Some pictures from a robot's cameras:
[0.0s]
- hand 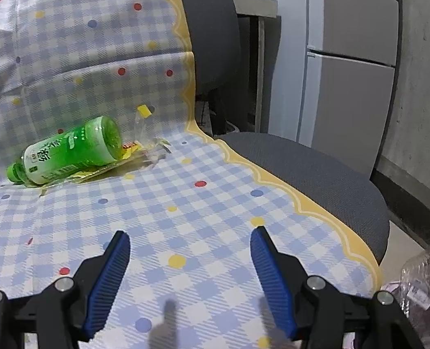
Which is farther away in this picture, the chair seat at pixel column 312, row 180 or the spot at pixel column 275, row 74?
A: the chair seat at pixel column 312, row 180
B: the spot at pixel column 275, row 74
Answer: B
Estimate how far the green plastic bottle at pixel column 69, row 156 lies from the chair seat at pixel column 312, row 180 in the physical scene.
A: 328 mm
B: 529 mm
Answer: A
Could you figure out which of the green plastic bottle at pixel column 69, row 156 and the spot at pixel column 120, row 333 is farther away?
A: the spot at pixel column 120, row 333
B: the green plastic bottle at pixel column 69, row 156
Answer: B
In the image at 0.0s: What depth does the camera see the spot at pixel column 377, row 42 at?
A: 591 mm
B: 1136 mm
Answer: A
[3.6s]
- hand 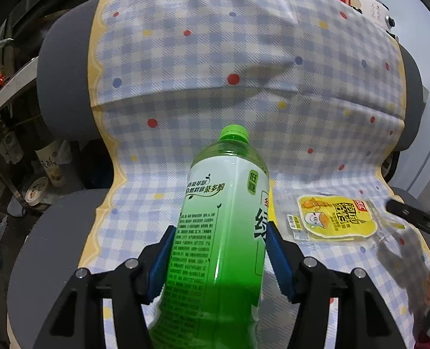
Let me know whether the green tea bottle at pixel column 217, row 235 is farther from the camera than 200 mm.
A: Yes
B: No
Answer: B
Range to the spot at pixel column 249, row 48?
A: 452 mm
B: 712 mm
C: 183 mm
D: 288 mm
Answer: C
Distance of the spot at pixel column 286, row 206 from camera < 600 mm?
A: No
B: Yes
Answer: B
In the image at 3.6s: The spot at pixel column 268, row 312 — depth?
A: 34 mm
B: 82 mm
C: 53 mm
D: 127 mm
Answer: D
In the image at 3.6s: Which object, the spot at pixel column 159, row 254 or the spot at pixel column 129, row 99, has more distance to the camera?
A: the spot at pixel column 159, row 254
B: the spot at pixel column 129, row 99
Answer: B
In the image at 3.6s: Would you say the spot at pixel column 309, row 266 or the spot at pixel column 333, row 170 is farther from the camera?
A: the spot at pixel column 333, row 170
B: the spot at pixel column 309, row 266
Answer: A
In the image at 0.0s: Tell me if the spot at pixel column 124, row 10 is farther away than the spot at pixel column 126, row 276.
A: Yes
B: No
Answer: A
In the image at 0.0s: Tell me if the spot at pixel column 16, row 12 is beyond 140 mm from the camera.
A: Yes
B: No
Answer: A
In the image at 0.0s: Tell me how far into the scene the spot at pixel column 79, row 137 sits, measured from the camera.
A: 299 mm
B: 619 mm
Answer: A
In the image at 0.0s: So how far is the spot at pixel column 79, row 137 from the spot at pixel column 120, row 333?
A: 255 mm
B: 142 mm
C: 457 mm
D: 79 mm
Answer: A
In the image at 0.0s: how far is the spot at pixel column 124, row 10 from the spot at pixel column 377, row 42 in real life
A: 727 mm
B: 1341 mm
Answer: A
